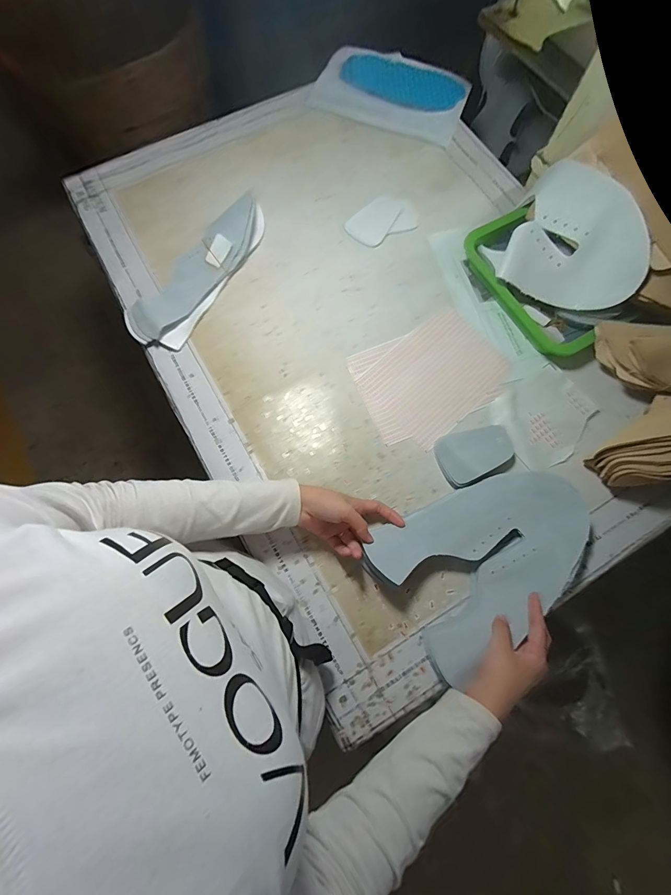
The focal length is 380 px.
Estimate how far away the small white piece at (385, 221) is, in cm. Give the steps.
Endpoints: (348, 235), (412, 205)
Actual size ≈ 12.3 cm
Apparent size = √((412 − 348)² + (235 − 205)²) = 71 px
Distance = focal length × actual size ÷ apparent size = 380 × 12.3 ÷ 71 = 65.8 cm
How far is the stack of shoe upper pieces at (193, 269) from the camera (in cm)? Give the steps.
Endpoints: (264, 218), (139, 343)
Actual size ≈ 28.5 cm
Apparent size = √((264 − 139)² + (343 − 218)²) = 177 px
Distance = focal length × actual size ÷ apparent size = 380 × 28.5 ÷ 177 = 61.2 cm
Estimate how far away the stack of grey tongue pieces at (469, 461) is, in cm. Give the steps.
Endpoints: (439, 468), (509, 436)
Actual size ≈ 10.9 cm
Apparent size = √((509 − 439)² + (468 − 436)²) = 77 px
Distance = focal length × actual size ÷ apparent size = 380 × 10.9 ÷ 77 = 53.8 cm
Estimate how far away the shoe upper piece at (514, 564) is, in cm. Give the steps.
Endpoints: (422, 636), (591, 526)
Actual size ≈ 25.9 cm
Apparent size = √((591 − 422)² + (636 − 526)²) = 202 px
Distance = focal length × actual size ÷ apparent size = 380 × 25.9 ÷ 202 = 48.7 cm
